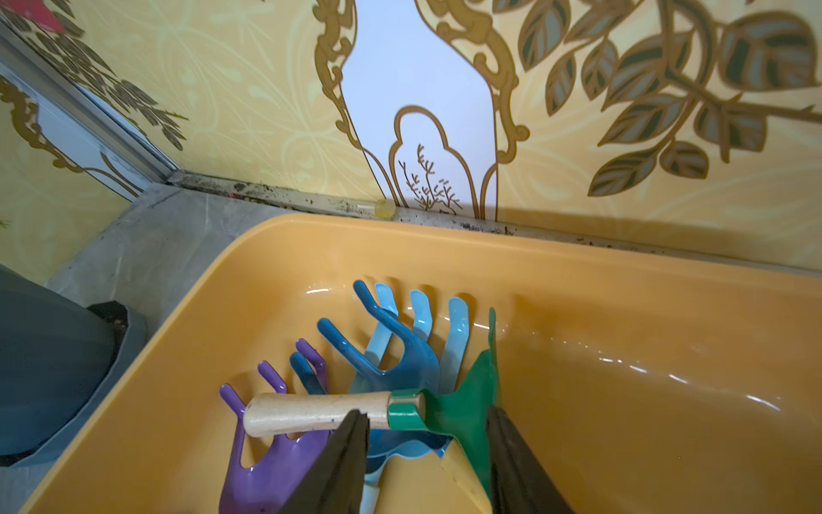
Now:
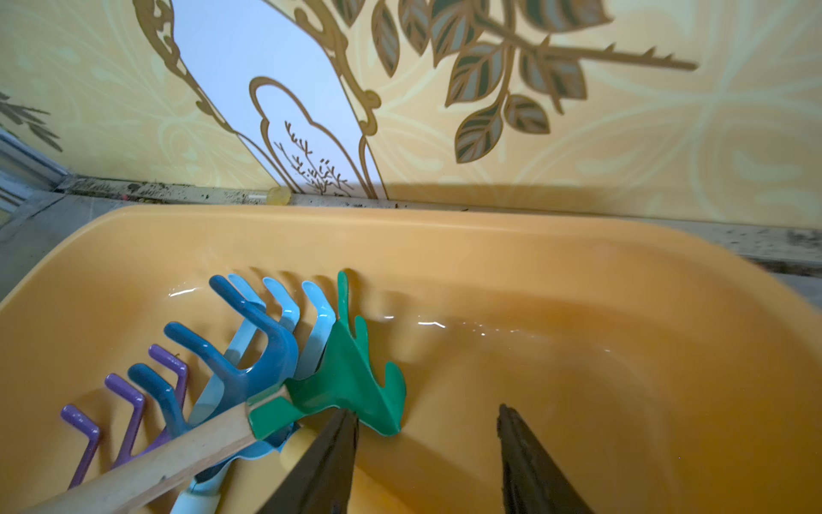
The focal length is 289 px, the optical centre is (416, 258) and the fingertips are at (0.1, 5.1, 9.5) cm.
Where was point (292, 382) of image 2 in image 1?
[428, 395]
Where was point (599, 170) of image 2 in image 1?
[749, 217]
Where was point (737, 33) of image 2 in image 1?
out of view
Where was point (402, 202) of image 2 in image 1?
[512, 225]
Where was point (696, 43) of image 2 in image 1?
out of view
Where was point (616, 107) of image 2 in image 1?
[794, 162]
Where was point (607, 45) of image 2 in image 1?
[805, 106]
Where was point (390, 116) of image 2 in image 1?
[533, 149]
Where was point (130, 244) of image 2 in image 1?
[282, 246]
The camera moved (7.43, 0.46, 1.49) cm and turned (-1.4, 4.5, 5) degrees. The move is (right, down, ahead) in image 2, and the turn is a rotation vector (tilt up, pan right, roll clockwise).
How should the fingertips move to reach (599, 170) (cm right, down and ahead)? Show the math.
In image 1: (749, 217)
Lens distortion: small
With the camera's turn undone = (749, 217) rotated by (1.4, -4.5, -5) degrees = (697, 188)
Shift in x = 697 − 599 = 98 px
Pixels from centre = 697 − 416 = 281 px
Depth = (focal length × move right − pixels from centre × move ahead) / shift = (289 × 7.43 − 281 × 1.49) / 98 = (2147.27 − 418.69) / 98 = 1728.58 / 98 = 17.6 cm
Right of the camera ≈ 11.1 cm
Down from the camera ≈ -5.0 cm
Offset = (right, down, depth) − fingertips = (11.1, -5.0, 17.6) − (0.1, 5.1, 9.5) = (11.0, -10.1, 8.1) cm
If I closed now, would that point be between the fingertips? no
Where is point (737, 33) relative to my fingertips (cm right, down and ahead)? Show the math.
In image 1: out of view, so can't triangulate
Depth ≈ 11.1 cm
Right of the camera ≈ 12.4 cm
Down from the camera ≈ -8.1 cm
Offset = (right, down, depth) − fingertips = (12.4, -8.1, 11.1) − (0.1, 5.1, 9.5) = (12.3, -13.2, 1.6) cm
If I closed now, would that point be between the fingertips? no
